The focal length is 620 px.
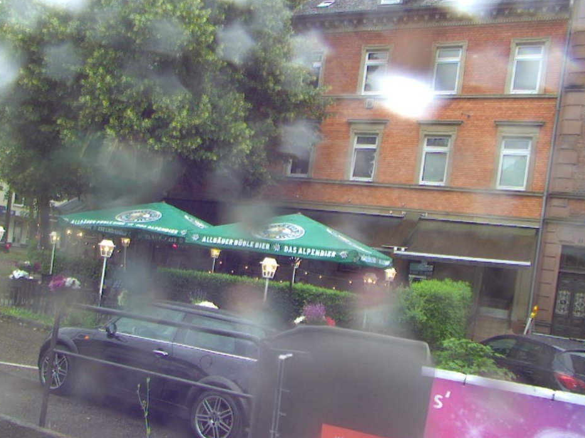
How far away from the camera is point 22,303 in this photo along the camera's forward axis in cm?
1710

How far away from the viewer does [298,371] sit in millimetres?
7009

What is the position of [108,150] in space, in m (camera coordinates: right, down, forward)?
(-5.35, -1.95, 17.68)

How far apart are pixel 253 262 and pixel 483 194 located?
968 cm

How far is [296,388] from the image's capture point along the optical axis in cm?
705

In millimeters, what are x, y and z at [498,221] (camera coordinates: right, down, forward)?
(7490, 138, 24286)

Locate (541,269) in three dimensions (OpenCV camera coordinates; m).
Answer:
(8.77, 1.79, 23.60)

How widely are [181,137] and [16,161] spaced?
19.5ft

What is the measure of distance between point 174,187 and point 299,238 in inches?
486

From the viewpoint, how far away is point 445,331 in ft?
57.5

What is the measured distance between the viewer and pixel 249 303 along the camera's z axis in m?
19.7

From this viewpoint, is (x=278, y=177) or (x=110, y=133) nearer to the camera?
(x=110, y=133)

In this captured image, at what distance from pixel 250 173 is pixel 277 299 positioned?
15.4 feet

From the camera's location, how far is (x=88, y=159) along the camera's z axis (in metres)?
18.7

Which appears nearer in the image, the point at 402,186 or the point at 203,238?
the point at 203,238

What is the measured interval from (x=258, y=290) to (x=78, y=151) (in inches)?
274

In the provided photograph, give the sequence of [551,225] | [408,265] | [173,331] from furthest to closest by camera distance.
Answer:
1. [408,265]
2. [551,225]
3. [173,331]

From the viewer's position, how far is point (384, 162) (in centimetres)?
2610

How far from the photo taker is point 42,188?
20430mm

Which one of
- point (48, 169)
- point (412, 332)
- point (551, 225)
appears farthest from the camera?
point (551, 225)

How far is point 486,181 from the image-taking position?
80.8ft

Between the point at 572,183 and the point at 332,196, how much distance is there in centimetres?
867

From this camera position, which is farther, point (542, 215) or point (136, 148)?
point (542, 215)
